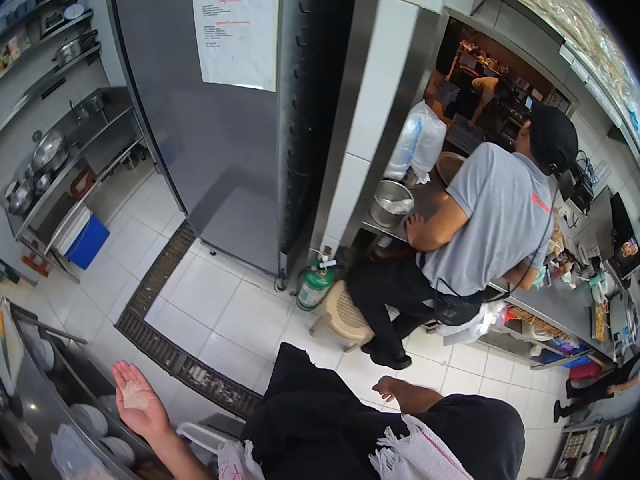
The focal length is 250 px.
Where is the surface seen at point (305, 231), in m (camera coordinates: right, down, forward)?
(-0.062, -0.038, 1.065)

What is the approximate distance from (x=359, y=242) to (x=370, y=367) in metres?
0.852

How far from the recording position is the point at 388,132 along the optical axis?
0.506 meters

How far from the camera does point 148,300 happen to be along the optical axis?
1.422 m

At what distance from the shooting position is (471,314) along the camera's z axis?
2.317ft

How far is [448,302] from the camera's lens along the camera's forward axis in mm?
691

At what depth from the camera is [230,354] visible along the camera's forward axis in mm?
1355

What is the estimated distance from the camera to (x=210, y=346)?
1354 millimetres

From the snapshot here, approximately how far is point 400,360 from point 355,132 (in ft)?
3.121

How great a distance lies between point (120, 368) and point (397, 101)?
75.6 centimetres

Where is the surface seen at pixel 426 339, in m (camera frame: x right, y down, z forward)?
(0.795, 0.720, 1.580)

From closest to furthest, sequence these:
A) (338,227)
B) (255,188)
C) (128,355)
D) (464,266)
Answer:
(464,266)
(338,227)
(128,355)
(255,188)

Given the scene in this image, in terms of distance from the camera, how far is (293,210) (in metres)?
0.893

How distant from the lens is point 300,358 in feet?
3.119

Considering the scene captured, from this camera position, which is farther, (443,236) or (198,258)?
(198,258)

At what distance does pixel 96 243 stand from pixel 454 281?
2.399 m

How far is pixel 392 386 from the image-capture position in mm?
618

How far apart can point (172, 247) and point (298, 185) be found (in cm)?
137.4

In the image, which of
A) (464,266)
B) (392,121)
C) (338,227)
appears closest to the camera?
(392,121)

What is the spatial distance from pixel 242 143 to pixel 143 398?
1635 millimetres

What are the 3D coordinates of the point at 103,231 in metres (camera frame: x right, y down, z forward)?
(-1.769, -0.074, 1.446)

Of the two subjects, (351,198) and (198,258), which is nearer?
(351,198)

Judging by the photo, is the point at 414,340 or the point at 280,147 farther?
the point at 414,340
